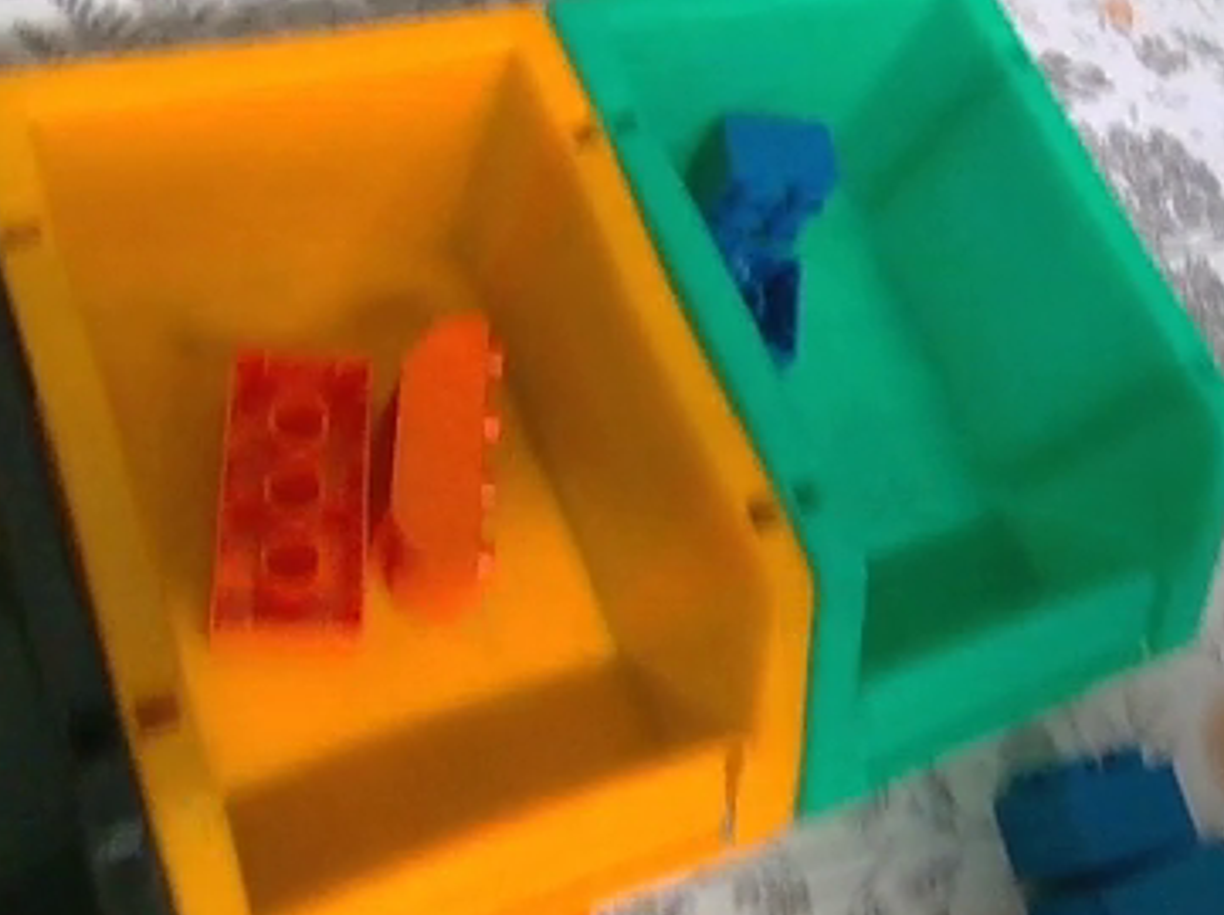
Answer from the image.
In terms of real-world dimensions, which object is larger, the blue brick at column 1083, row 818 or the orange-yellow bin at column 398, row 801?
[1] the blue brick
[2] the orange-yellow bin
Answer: [2]
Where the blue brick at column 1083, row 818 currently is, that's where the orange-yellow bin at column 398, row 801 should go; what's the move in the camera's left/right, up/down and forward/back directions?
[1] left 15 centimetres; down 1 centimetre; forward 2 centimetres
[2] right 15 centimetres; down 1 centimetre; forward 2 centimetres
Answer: [2]
